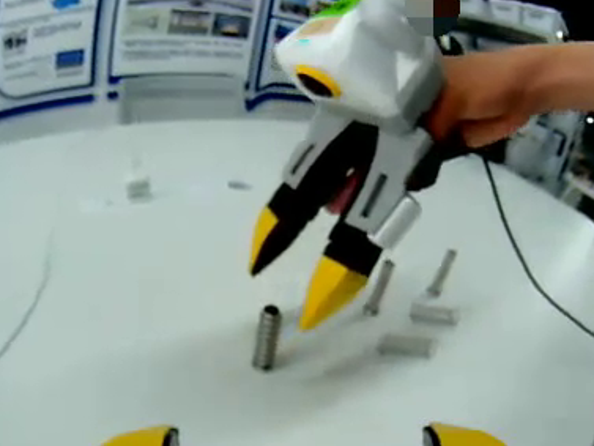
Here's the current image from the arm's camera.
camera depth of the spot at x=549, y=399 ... 23.1 cm
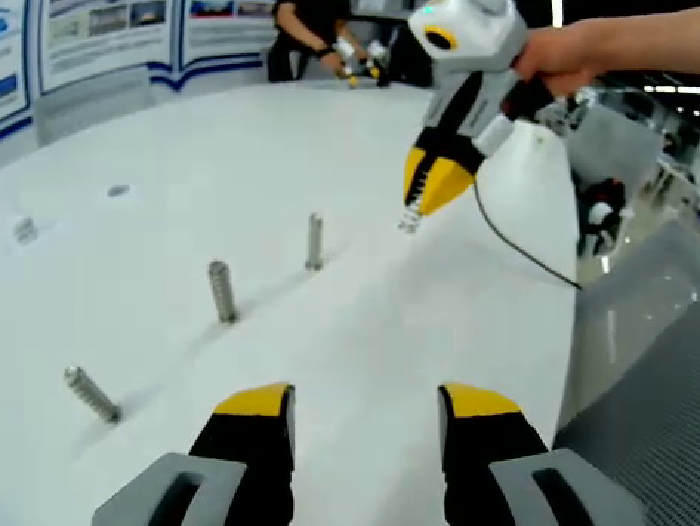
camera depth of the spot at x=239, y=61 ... 200.3 cm
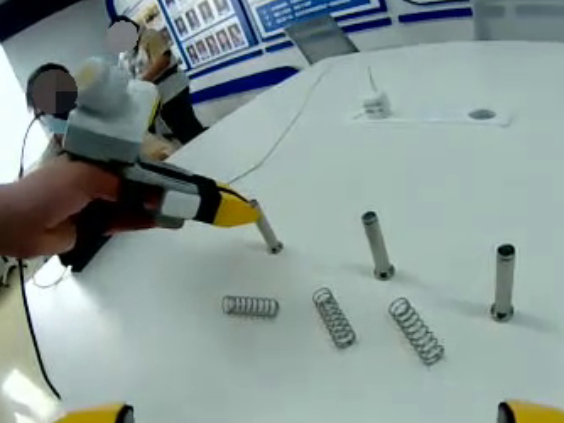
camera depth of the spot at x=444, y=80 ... 61.1 cm
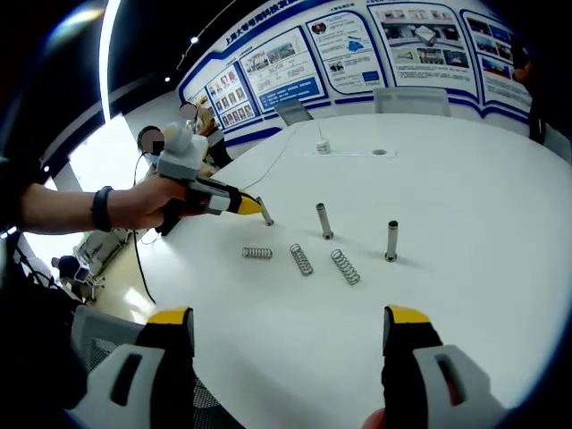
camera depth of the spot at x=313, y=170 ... 47.6 cm
